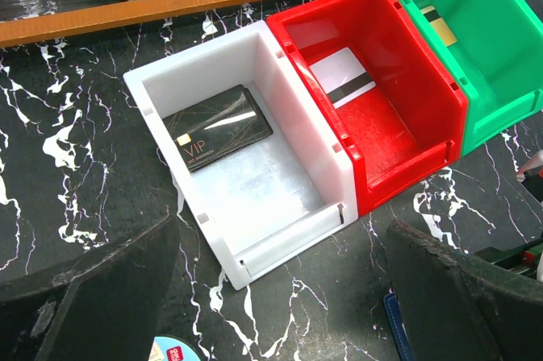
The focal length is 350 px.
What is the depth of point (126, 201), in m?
0.309
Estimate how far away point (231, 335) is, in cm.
29.5
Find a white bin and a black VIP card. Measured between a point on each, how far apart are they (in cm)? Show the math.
White bin: pixel (270, 197), depth ≈ 32.7 cm
Black VIP card: pixel (221, 125), depth ≈ 32.9 cm
Offset in the image plane ≈ 8.3 cm
Depth offset = 32.9 − 32.7 = 0.2 cm
Total distance = √(offset in the image plane² + depth offset²) = √(8.3² + 0.2²) = 8.3 cm
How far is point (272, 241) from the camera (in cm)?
27.5
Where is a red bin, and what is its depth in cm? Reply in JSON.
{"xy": [387, 94], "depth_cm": 36.8}
